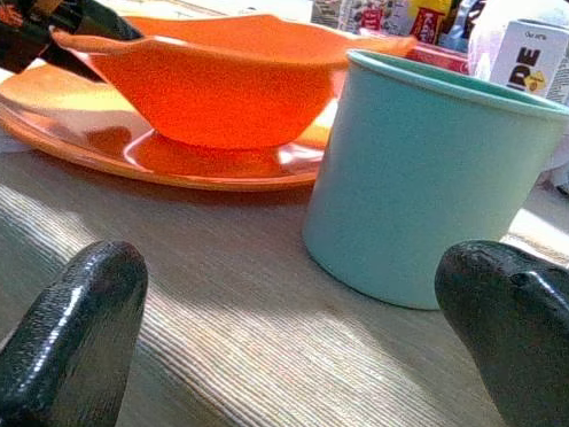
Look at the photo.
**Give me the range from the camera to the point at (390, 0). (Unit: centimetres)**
50.6 centimetres

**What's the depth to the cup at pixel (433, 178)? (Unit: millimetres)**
155 millimetres

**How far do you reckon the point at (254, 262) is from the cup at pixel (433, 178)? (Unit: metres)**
0.072 metres

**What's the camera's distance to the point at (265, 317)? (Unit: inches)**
6.0 inches

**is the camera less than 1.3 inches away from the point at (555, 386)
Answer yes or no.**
no

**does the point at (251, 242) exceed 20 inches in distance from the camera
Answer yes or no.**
no

